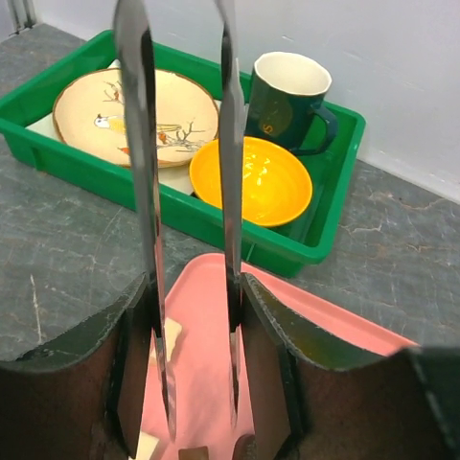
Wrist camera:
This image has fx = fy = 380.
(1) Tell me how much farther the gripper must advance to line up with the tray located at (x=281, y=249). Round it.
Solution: The axial distance from the jaws to the tray located at (x=281, y=249) is 12 cm.
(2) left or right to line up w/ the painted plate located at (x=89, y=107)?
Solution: The painted plate located at (x=89, y=107) lies to the gripper's left.
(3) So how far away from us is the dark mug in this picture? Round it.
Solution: The range from the camera to the dark mug is 41 cm.
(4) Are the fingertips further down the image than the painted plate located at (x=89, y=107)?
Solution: Yes.
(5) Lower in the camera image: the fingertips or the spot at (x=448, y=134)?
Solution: The fingertips are lower in the camera image.
